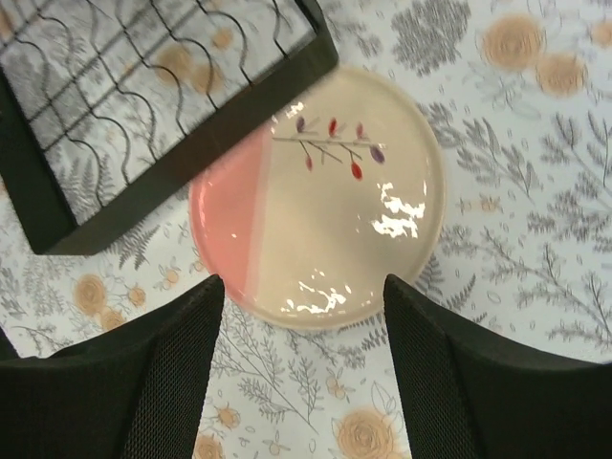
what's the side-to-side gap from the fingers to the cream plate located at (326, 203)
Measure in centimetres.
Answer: Right 1.7 centimetres
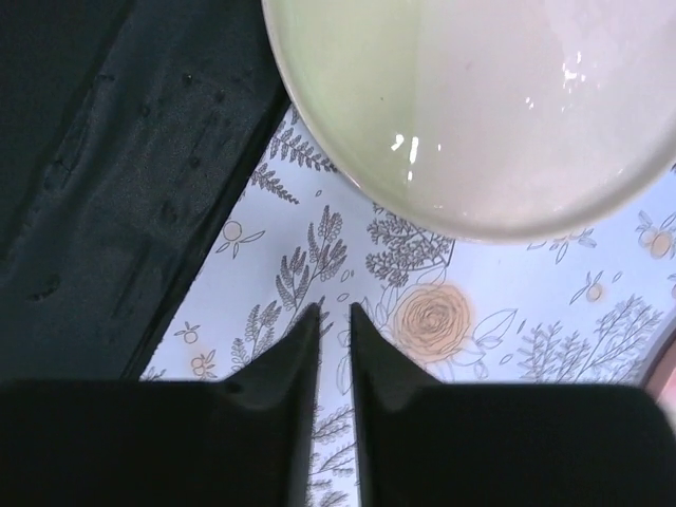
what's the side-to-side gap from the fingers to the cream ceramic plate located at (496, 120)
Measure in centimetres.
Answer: Right 7.3 centimetres
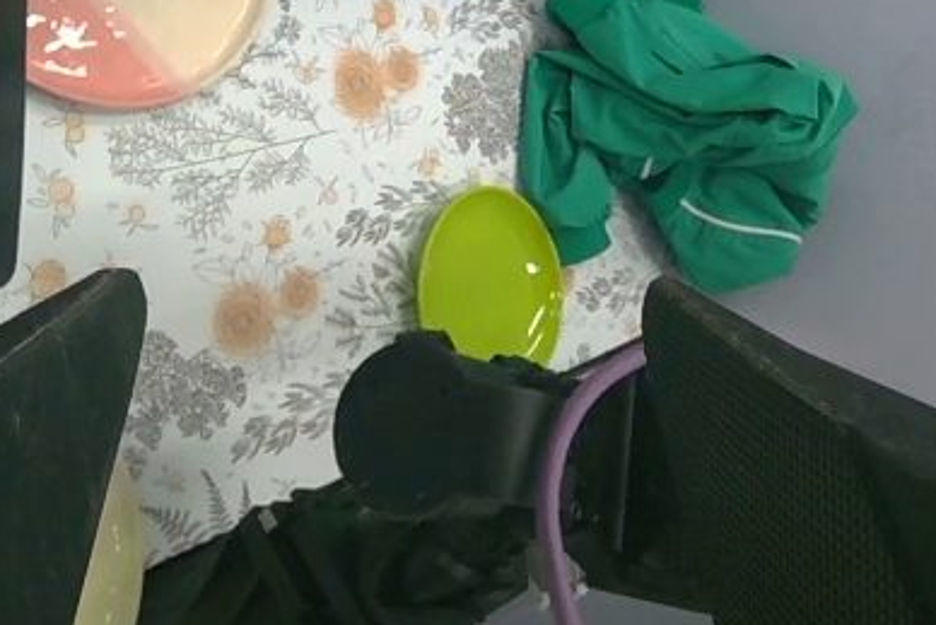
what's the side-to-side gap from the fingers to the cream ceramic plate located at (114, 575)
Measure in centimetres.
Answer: Left 13.5 centimetres
